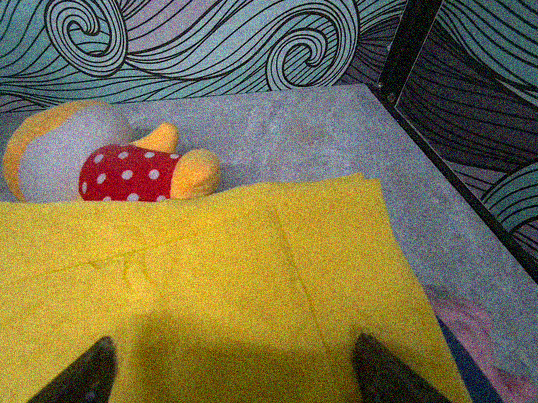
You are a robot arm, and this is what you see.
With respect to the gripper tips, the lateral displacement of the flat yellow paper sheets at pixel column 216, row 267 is 0.7 cm left.
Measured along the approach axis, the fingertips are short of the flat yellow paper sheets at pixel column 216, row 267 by 2.8 cm.
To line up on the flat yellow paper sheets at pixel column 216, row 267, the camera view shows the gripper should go up.
